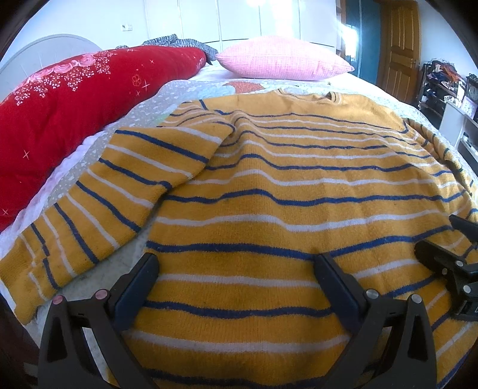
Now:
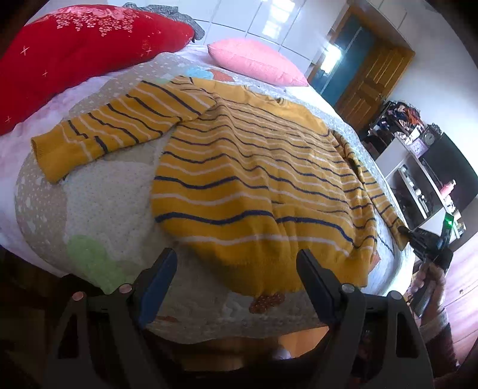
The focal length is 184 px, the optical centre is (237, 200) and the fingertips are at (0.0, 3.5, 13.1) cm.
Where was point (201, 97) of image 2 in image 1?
[205, 128]
